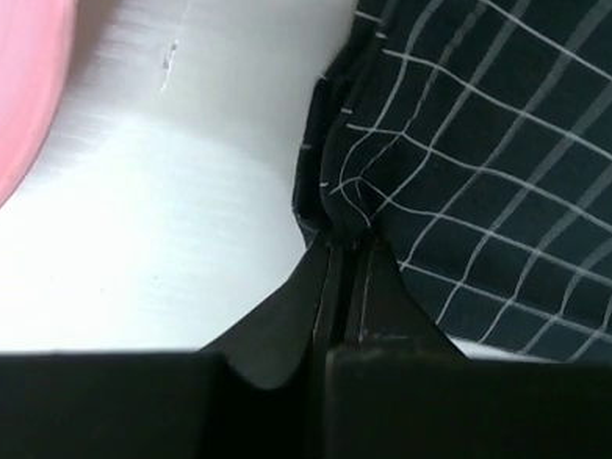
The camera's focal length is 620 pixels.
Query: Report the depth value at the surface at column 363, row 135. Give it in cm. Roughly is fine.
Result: 14
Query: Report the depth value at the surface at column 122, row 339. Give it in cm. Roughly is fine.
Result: 20
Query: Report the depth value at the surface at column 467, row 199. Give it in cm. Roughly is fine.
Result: 16
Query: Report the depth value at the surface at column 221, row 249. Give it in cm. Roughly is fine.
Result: 17
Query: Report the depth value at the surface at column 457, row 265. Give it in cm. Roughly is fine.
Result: 18
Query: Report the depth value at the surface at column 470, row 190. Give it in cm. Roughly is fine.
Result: 16
